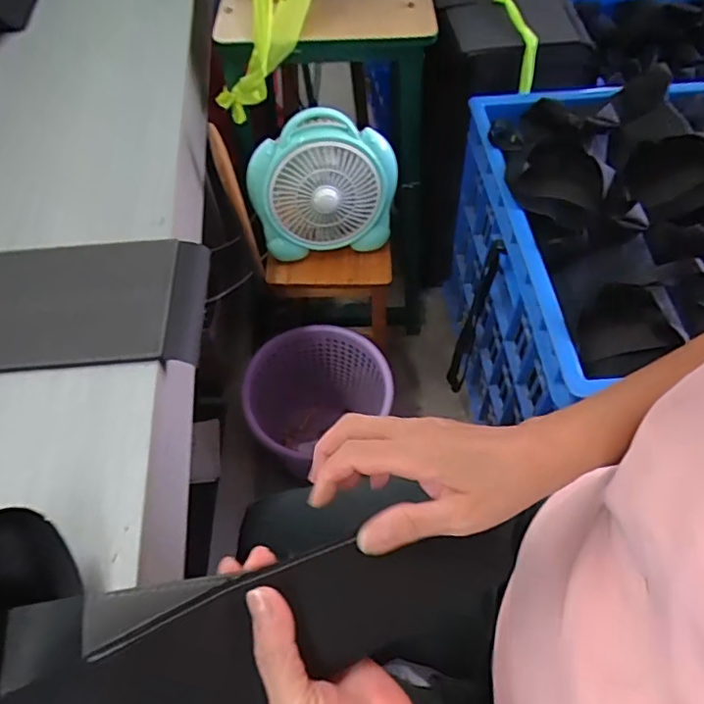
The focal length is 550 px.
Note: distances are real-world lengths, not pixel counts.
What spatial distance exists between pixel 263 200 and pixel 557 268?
47.0cm

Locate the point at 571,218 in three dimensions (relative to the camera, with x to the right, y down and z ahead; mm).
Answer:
(321, -196, 808)

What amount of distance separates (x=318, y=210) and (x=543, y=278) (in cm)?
38.1

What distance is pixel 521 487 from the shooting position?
32.7 centimetres

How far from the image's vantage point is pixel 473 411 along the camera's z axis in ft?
3.842

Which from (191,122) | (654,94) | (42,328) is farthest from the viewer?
(654,94)

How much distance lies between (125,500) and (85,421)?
91mm

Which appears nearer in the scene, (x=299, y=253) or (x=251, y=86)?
(x=251, y=86)

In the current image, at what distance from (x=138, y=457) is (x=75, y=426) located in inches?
2.83

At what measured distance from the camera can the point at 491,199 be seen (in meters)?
0.934

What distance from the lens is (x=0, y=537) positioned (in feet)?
1.173

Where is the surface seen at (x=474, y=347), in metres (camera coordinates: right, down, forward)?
(0.254, -0.009, 1.148)

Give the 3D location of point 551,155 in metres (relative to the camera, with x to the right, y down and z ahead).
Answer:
(0.301, -0.296, 0.830)

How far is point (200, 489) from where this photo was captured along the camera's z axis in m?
0.965

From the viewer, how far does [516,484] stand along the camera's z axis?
0.327 meters

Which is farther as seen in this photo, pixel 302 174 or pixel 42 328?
pixel 302 174

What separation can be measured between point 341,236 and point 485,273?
25.9cm

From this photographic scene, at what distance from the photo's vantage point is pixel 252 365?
1.072m

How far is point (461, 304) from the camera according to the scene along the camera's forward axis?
48.50 inches

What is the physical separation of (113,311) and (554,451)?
42.9cm

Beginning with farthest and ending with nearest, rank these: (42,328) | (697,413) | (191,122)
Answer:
(191,122) > (42,328) > (697,413)

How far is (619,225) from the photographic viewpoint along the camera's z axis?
74.6 centimetres

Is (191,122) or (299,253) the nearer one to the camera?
(191,122)
